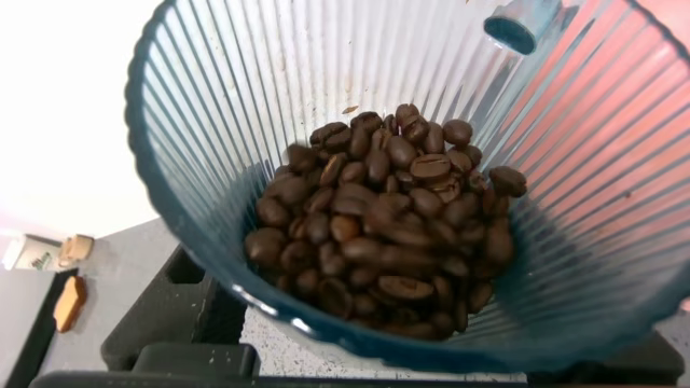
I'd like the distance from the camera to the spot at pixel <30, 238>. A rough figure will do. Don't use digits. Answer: Ninety centimetres.
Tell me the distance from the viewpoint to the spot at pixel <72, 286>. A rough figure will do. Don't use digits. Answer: Seventy-six centimetres.
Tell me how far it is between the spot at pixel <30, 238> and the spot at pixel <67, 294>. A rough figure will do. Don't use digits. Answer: Twenty-seven centimetres.
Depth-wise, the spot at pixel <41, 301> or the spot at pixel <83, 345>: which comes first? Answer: The spot at pixel <83, 345>.
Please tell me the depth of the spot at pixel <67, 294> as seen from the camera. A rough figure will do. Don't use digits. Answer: Seventy-six centimetres.
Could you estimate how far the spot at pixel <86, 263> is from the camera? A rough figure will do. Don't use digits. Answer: Eighty-two centimetres.
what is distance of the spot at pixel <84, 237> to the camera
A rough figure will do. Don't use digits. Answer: Eighty-five centimetres.
